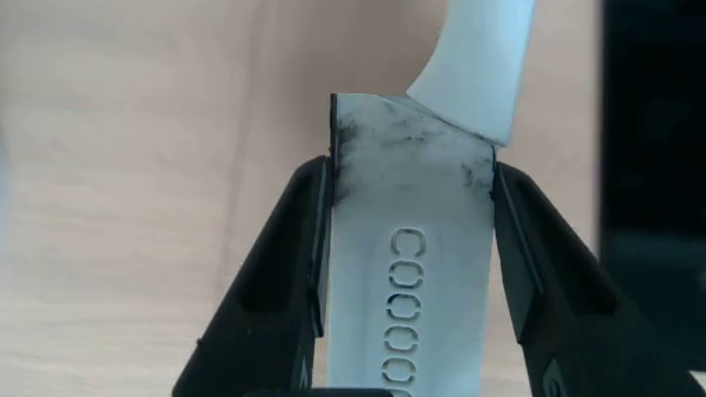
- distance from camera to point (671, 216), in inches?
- 9.9 in.
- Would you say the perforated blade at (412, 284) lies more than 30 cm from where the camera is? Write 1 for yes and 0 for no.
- 0
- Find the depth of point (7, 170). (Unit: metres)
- 0.284 m.
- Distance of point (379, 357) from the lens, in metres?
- 0.138 m.
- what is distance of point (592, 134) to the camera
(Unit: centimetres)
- 26.4 cm.
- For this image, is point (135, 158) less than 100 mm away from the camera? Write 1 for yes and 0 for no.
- 0
